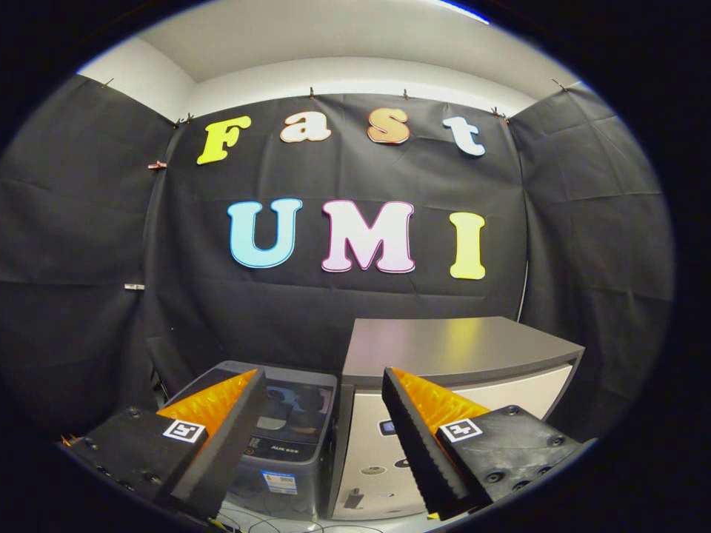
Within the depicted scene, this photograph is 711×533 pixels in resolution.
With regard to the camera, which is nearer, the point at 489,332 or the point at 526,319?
the point at 489,332

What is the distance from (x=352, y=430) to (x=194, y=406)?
0.28 m

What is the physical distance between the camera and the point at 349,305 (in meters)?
0.92

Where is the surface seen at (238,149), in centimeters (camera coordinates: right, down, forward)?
(-54.6, -67.1, 95.6)

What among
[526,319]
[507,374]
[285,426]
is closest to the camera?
[507,374]

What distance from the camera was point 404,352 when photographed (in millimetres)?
349

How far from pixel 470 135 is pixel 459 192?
0.39 meters

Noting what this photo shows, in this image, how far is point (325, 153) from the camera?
951 mm

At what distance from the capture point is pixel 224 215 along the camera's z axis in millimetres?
933

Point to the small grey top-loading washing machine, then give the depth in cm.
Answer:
(284, 444), 36.1 cm

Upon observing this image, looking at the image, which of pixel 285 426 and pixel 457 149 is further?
pixel 457 149

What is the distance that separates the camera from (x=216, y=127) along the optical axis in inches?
38.01

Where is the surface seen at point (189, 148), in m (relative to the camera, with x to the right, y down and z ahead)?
(-0.888, -0.777, 0.954)

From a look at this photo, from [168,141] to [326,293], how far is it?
138.9cm

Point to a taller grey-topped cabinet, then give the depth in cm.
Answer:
[455, 349], 35.1 cm

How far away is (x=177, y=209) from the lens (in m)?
0.93

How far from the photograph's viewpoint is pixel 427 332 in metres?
0.46

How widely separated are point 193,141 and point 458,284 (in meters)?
1.58

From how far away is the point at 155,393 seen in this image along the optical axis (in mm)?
799
